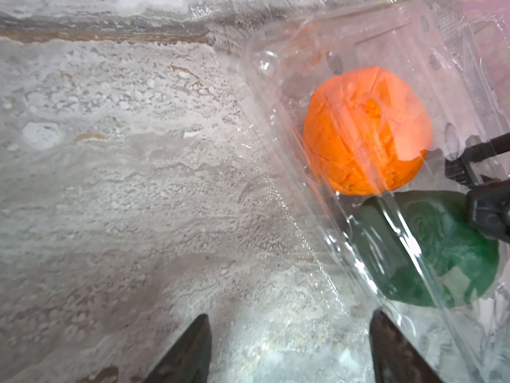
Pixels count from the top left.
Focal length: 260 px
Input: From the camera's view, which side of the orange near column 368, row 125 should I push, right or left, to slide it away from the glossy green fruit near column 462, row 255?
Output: Right.
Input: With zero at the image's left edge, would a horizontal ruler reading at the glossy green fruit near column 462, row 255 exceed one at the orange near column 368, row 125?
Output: Yes.
